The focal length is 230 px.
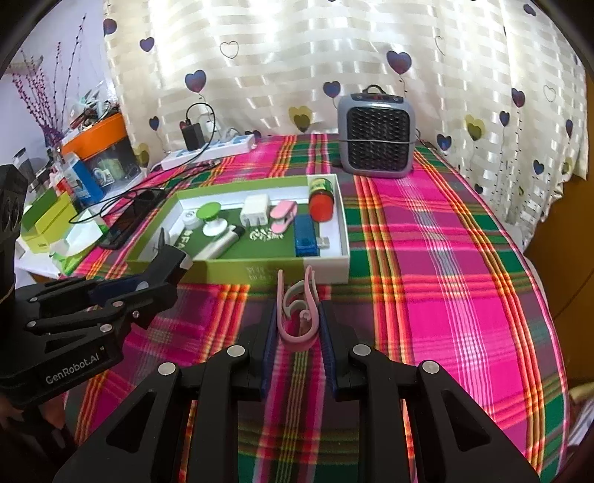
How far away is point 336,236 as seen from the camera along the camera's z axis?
0.802 ft

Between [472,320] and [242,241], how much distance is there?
0.25 metres

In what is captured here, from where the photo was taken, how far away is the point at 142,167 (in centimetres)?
51.5

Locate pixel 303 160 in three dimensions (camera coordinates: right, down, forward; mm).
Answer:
(15, -167, 411)

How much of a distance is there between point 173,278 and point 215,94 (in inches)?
21.20

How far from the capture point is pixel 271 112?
0.51 meters

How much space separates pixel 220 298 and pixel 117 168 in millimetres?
576

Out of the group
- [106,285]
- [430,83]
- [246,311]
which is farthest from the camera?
[430,83]

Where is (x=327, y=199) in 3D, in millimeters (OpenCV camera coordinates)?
(36, -55, 249)

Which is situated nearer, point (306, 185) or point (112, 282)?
point (112, 282)

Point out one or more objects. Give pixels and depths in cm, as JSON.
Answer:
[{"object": "pink clip", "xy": [297, 316], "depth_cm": 12.2}]

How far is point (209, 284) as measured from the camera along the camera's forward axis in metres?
0.22

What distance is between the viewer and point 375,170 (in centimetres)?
31.6

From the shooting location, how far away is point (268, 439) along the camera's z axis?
112 mm

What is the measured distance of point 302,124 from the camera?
525 mm

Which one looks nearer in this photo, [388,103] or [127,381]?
[127,381]

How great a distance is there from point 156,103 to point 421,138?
0.74 metres

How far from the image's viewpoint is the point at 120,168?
478 mm
